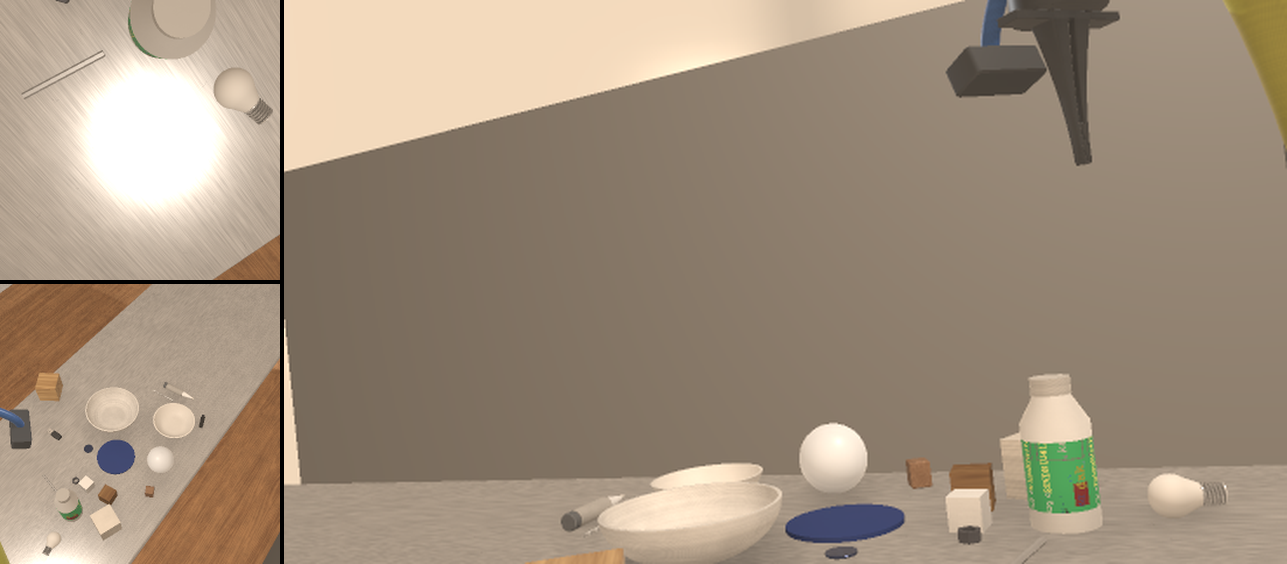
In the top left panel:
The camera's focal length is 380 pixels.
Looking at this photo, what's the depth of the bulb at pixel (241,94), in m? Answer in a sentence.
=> The bulb at pixel (241,94) sits 0.299 m from the camera.
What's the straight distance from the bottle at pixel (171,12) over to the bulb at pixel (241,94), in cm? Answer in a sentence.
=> The direct distance between the bottle at pixel (171,12) and the bulb at pixel (241,94) works out to 11.4 cm.
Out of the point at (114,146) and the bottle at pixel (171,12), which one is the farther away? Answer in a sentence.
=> Between the point at (114,146) and the bottle at pixel (171,12), the one lying at greater depth is the point at (114,146).
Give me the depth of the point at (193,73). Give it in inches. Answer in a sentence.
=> Relative to the camera, the point at (193,73) sits at a depth of 12.8 in.
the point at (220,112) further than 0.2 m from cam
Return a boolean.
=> true
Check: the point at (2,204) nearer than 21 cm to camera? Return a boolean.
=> false
